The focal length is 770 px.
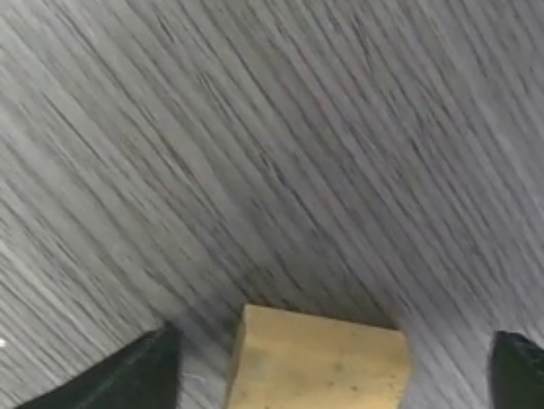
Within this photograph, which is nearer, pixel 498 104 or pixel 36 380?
pixel 498 104

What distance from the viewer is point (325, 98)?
13.0 centimetres

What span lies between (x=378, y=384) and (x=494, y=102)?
5.6cm

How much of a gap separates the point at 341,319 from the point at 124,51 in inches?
2.55

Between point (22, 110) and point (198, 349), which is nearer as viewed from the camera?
point (22, 110)

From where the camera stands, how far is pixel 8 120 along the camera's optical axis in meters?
0.131

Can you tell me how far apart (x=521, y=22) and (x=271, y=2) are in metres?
0.041

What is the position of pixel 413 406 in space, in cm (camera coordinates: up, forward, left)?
(-4.4, 16.1, -3.1)

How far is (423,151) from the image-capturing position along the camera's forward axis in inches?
5.30

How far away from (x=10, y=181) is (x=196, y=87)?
1.44 inches

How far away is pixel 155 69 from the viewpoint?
128 mm

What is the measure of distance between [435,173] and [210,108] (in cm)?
4.1

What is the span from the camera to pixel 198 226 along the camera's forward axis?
14.1cm

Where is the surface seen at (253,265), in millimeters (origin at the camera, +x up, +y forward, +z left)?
(-12, 145, 3)

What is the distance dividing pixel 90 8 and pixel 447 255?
7.6 centimetres

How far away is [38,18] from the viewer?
124 mm

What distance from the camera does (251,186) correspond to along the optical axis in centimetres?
13.7

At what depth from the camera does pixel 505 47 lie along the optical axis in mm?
126

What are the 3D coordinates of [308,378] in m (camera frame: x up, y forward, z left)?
(-0.033, 0.142, -0.007)

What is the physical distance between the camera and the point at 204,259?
144 mm
